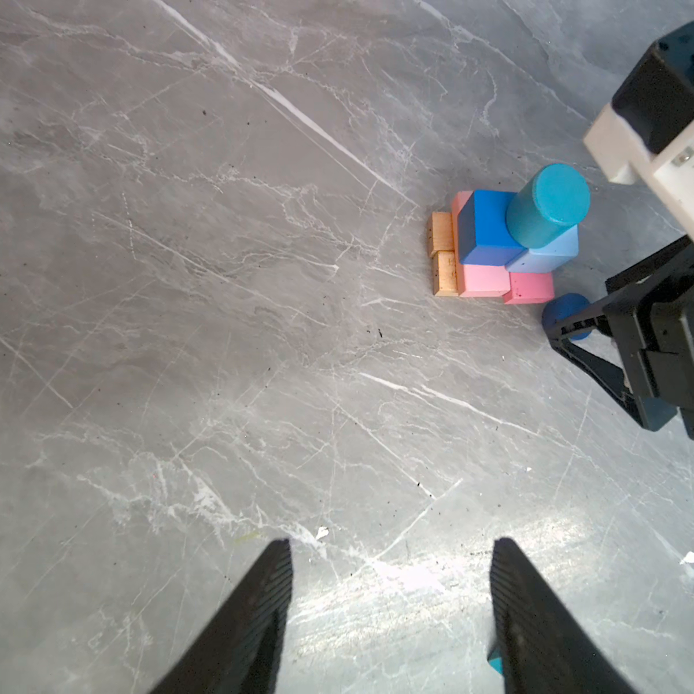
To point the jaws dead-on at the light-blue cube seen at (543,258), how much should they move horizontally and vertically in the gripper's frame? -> right 8.6 cm, up 2.9 cm
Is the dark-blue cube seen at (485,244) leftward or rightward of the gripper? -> right
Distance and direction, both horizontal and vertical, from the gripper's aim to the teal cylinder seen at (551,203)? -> right 7.6 cm, up 6.0 cm
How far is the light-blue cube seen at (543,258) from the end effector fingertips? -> 17.4 cm
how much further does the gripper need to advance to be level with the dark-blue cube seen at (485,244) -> 14.5 cm
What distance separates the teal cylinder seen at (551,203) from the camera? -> 18.1 cm
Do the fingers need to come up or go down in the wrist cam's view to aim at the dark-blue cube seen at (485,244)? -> up
